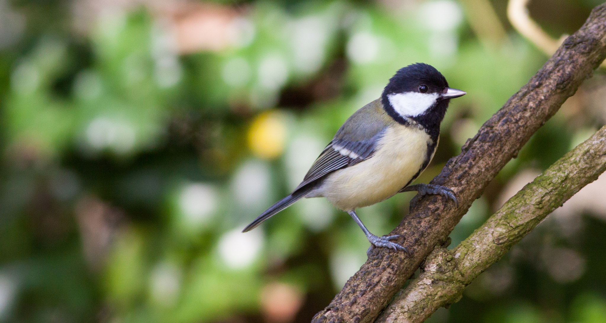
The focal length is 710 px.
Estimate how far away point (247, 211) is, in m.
0.396
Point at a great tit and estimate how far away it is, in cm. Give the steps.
Position in the image: (380, 148)
Edge pixels: (246, 230), (446, 81)
Size in pixels = √((446 − 246)² + (230 − 81)²) = 249 px
Actual size ≈ 12.6 cm
Depth = focal length × actual size ÷ size in pixels = 710 × 12.6 ÷ 249 = 35.9 cm
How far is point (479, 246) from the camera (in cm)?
29.0
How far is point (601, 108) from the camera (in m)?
0.386
